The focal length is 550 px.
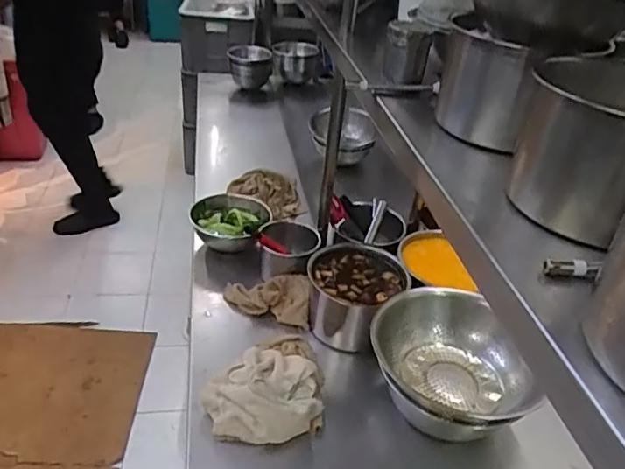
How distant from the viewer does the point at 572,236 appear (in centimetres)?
43.1

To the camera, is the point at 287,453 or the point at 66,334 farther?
the point at 66,334

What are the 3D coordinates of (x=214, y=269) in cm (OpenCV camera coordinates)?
(-20.6, 7.3, 116.9)

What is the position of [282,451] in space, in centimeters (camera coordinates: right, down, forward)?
(-4.2, 30.3, 77.4)

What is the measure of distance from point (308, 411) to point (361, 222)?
1.504 feet

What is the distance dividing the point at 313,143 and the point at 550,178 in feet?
3.751

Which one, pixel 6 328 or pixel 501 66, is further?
pixel 6 328

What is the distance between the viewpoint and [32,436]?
175.7 centimetres

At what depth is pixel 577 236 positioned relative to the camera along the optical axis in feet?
1.402

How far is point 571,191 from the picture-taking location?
425 millimetres

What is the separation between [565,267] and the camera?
0.369 m

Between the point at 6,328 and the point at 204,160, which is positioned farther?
the point at 6,328

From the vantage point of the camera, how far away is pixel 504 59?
52.1cm

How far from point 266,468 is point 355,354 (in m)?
0.282

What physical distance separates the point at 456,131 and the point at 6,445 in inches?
70.25

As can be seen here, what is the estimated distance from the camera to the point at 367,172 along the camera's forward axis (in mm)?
1597

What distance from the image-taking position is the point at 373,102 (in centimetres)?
68.8

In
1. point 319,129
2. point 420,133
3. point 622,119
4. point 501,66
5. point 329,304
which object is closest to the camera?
point 622,119

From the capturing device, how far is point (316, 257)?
1009 millimetres

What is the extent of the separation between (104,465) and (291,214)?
3.252 ft

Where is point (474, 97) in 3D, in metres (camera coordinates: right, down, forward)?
(0.163, -0.138, 0.557)

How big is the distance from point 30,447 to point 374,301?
139.3cm

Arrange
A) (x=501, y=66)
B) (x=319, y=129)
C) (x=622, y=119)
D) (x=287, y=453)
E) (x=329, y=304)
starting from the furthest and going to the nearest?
(x=319, y=129)
(x=329, y=304)
(x=287, y=453)
(x=501, y=66)
(x=622, y=119)
